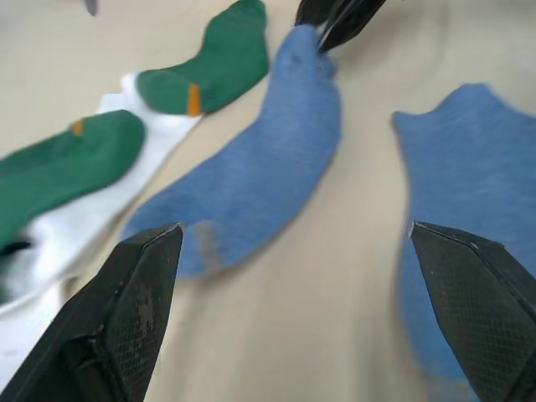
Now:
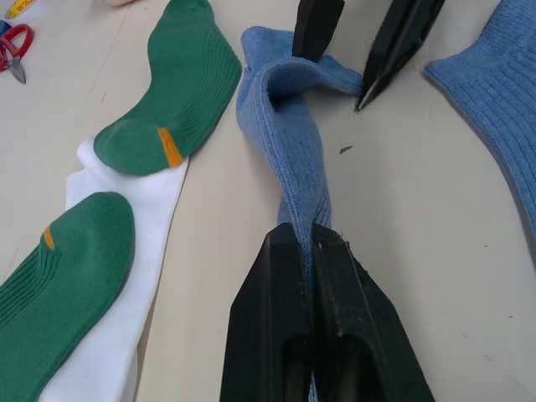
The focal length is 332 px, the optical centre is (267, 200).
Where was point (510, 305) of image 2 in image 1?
[371, 266]
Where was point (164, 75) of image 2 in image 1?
[210, 51]
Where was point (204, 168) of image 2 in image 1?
[212, 125]
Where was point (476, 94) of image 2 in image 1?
[414, 141]
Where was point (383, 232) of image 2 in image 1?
[315, 203]
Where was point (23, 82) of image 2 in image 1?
[93, 14]
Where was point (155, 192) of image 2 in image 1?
[169, 127]
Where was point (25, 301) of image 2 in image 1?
[41, 162]
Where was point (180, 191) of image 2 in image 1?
[187, 134]
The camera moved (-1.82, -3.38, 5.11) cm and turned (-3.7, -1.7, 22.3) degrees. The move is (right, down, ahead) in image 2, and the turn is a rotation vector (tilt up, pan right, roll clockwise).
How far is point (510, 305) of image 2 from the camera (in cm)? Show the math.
In image 1: (371, 266)
Lens distortion: small
With the camera's turn undone = (371, 266) rotated by (3.7, 1.7, -22.3) degrees = (394, 199)
Disparity in x = 394 - 510 = -116 px
Pixels from centre = 394 - 267 = 127 px
Depth = (focal length · move right - pixels from centre · move ahead) / disparity = (332 · (-1.82) - 127 · 5.11) / (-116) = (-604.24 - 648.97) / (-116) = -1253.21 / (-116) = 10.8 cm
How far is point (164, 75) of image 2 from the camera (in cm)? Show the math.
In image 1: (210, 51)
Lens distortion: small
With the camera's turn undone = (210, 51) rotated by (3.7, 1.7, -22.3) degrees = (161, 58)
Disparity in y = 58 - 75 = -17 px
Pixels from centre = 58 - 200 = -142 px
Depth = (focal length · move down - pixels from centre · move ahead) / disparity = (332 · (-3.38) - (-142) · 5.11) / (-17) = (-1122.16 - (-725.62)) / (-17) = -396.54 / (-17) = 23.3 cm
